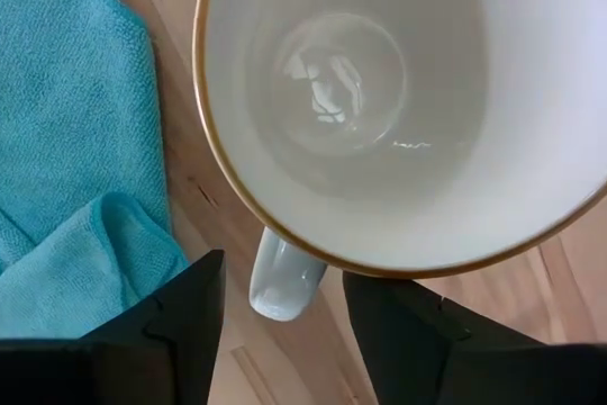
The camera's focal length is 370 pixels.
Lining my fingers up with the teal cloth seen at 19,169 takes a sideways move of 13.8 centimeters left.
Looking through the wrist camera, the vertical separation between the gripper's forward line and the teal cloth seen at 19,169 is 0.8 centimeters up.
